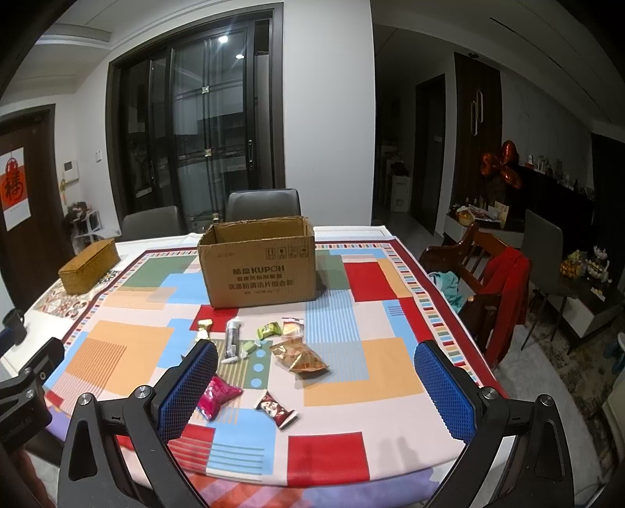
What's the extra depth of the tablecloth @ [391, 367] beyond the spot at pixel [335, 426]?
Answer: ~0.088m
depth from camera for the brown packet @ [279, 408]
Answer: ~0.286m
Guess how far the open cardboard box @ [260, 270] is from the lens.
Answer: ~0.464m
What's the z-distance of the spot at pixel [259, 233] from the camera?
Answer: ~0.576m
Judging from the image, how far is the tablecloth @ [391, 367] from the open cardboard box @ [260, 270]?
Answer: ~0.301m
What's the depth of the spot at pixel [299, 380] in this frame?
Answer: ~0.348m
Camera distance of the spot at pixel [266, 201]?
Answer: ~1.135m
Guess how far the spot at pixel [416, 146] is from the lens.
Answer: ~2.982m
